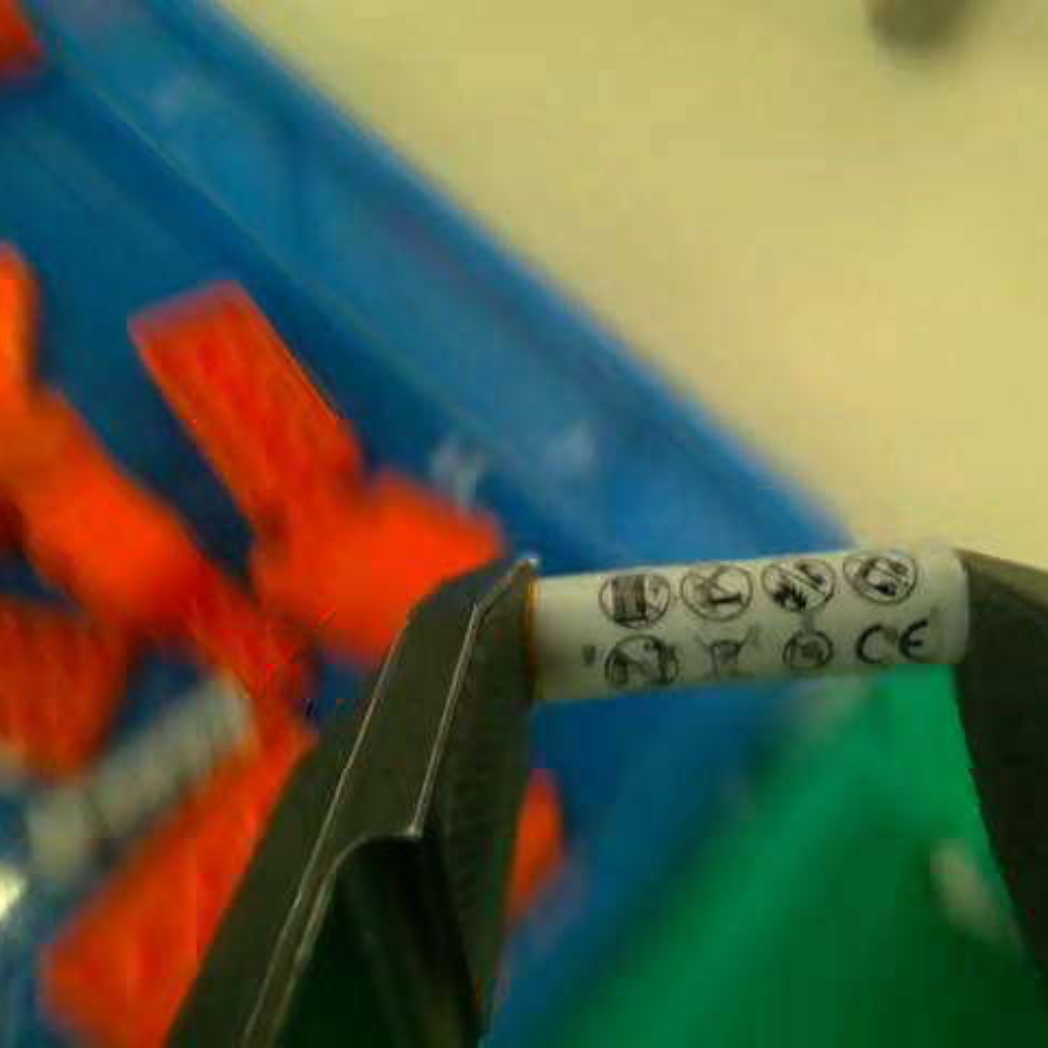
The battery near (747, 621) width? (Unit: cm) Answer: roughly 1.3 centimeters
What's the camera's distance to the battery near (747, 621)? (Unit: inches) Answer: roughly 3.5 inches
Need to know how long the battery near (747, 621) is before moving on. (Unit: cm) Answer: roughly 4.4 centimeters
